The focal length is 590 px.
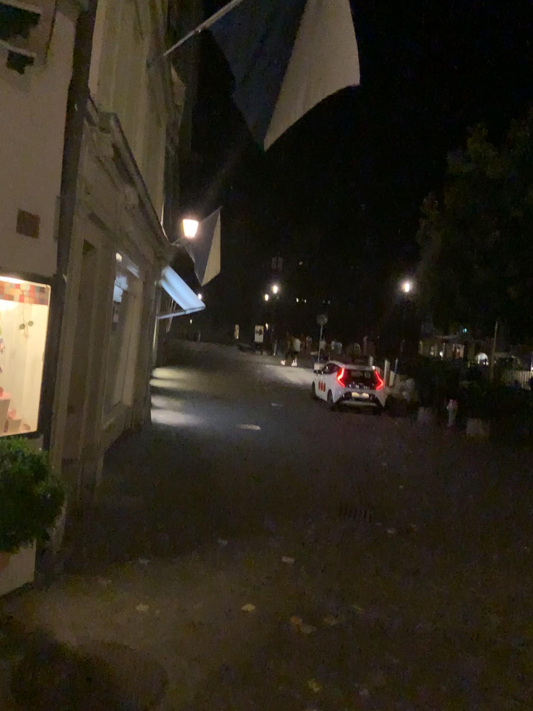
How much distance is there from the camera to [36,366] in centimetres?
373

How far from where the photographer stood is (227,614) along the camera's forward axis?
360cm

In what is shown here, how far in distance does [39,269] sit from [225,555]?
8.43ft

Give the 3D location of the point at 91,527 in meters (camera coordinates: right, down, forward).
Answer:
(-1.45, 1.50, 4.93)

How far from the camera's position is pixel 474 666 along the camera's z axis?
129 inches

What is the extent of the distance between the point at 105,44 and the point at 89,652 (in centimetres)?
421

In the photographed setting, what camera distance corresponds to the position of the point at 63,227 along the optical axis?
378cm

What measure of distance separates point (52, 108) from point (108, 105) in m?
1.18

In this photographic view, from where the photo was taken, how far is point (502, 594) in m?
4.37

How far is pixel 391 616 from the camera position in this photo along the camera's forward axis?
3809mm

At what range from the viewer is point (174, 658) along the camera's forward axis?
3.02 metres

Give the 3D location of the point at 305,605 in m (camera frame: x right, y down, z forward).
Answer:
(0.26, 1.68, 3.84)

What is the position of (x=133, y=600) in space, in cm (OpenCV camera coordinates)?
(-82, 156, 365)

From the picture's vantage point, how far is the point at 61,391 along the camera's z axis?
4.28 m

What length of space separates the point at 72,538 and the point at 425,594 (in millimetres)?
2695

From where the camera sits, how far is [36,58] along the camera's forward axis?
10.8 ft
